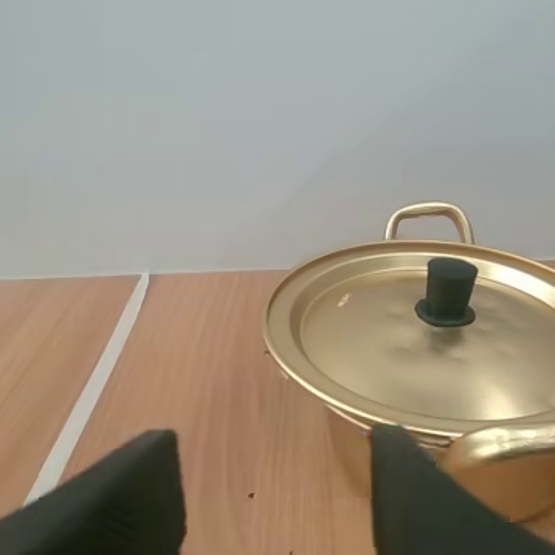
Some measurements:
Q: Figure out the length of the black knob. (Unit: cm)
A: about 3.2cm
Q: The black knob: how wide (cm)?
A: about 2.1cm
